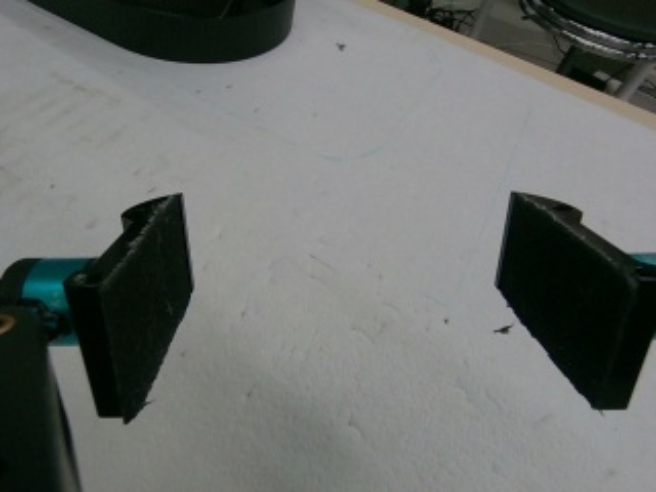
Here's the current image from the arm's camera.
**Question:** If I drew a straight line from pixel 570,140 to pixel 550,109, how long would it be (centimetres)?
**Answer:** about 3.5 centimetres

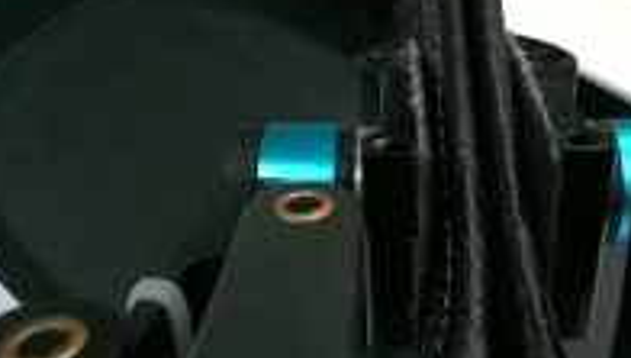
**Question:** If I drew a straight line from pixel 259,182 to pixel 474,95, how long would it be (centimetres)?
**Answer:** about 3.2 centimetres

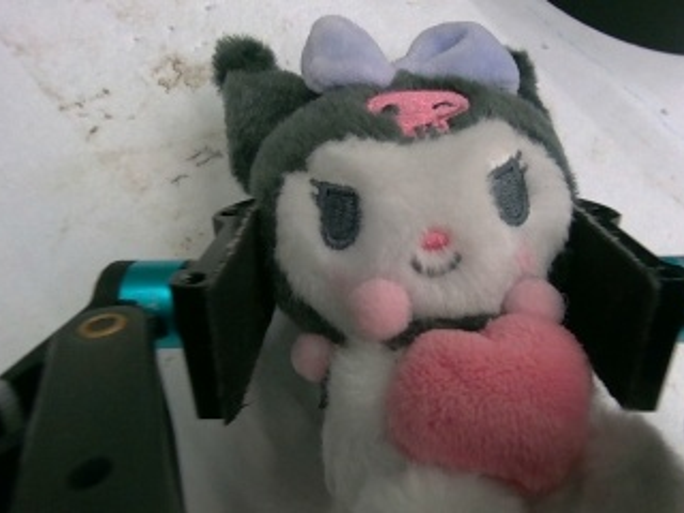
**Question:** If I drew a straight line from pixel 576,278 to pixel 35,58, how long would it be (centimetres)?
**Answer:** about 15.6 centimetres

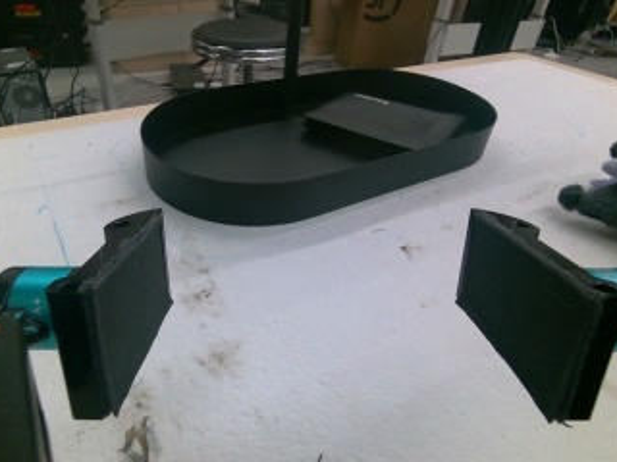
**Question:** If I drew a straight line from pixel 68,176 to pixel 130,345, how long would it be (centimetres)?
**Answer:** about 24.8 centimetres

